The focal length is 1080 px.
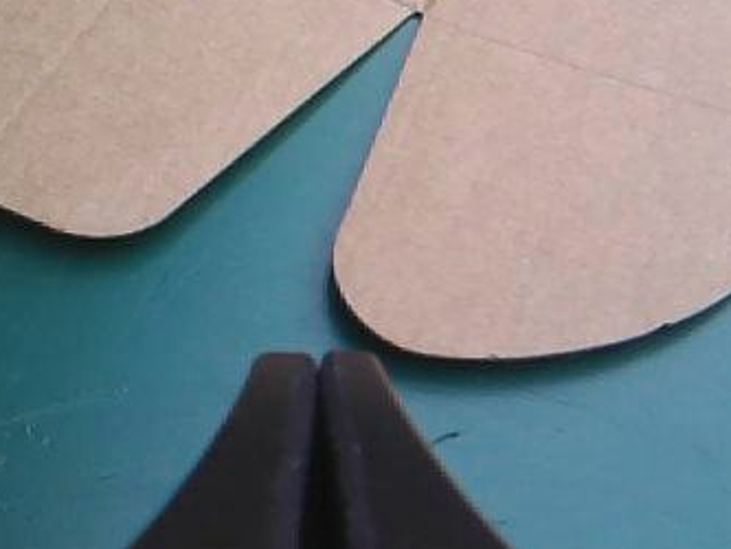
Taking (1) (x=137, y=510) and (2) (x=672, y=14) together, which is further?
(2) (x=672, y=14)

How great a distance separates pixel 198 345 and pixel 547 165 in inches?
3.42

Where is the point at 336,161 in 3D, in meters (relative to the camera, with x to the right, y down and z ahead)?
(-0.006, -0.024, 0.234)

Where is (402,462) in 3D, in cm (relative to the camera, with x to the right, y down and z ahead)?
(0.3, 1.6, 9.6)

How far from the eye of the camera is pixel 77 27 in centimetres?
24.5

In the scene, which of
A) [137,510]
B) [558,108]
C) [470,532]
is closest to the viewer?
[470,532]

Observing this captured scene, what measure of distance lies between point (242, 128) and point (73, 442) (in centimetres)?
7.7

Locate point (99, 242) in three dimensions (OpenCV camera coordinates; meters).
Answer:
(-0.053, -0.006, 0.216)

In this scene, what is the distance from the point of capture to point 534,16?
0.876 feet

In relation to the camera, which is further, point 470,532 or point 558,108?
point 558,108

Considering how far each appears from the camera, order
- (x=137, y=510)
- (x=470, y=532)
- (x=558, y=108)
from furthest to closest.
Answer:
(x=558, y=108)
(x=137, y=510)
(x=470, y=532)

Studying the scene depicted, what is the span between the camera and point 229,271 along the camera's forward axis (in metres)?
0.22

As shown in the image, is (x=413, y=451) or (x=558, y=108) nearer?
(x=413, y=451)

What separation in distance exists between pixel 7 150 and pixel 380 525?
0.16 meters

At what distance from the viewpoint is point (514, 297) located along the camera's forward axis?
220 millimetres

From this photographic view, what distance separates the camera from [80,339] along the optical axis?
0.671 ft

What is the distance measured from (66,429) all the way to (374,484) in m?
0.12

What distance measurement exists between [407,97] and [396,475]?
0.16 metres

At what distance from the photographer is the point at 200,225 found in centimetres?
22.1

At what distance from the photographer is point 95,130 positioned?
9.03 inches

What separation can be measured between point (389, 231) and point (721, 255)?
0.227 feet

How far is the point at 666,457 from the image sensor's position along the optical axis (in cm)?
20.7

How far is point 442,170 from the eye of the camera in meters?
0.23
